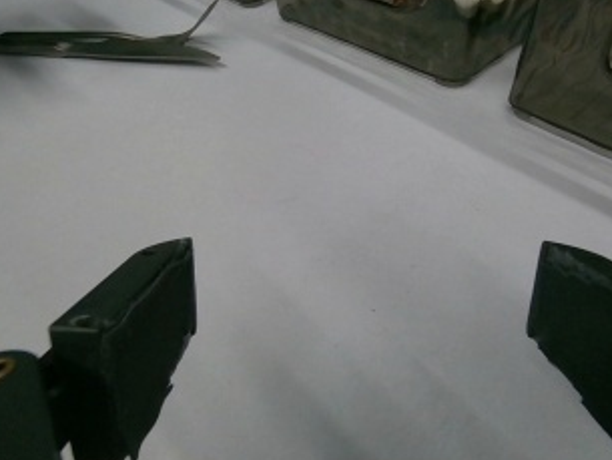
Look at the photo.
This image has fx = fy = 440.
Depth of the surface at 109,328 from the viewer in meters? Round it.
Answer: Depth: 0.06m.
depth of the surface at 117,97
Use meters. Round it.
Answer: Looks like 0.26m.
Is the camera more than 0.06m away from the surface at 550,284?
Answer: yes
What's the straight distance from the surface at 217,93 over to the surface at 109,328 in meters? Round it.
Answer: I'd say 0.21m.
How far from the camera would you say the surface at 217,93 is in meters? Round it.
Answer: About 0.25m.
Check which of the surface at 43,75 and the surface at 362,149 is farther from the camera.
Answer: The surface at 43,75 is the more distant one.
